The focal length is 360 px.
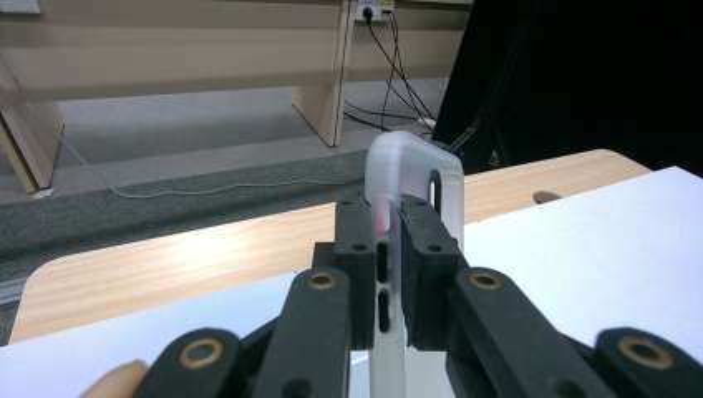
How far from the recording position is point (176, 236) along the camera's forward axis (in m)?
0.344

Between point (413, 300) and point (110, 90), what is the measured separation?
150.1 centimetres

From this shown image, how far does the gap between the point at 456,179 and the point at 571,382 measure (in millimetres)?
98

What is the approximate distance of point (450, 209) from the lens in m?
0.139

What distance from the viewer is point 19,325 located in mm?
255

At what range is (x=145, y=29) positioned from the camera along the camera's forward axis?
1.178 m

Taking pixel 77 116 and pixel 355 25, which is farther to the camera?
pixel 77 116

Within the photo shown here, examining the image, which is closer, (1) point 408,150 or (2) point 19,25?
(1) point 408,150

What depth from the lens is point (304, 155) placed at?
171.6 cm

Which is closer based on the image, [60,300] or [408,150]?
[408,150]

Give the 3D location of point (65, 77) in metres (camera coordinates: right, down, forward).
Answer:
(-0.934, -0.400, 1.166)

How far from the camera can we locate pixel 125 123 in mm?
1761

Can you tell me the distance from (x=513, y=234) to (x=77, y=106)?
7.264 ft

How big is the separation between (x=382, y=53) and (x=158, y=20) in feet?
2.848

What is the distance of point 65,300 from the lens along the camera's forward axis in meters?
0.275

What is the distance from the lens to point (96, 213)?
1264 millimetres

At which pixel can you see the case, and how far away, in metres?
[415, 166], 0.132 metres

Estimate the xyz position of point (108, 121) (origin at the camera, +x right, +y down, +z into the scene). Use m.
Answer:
(-1.197, -0.383, 1.762)
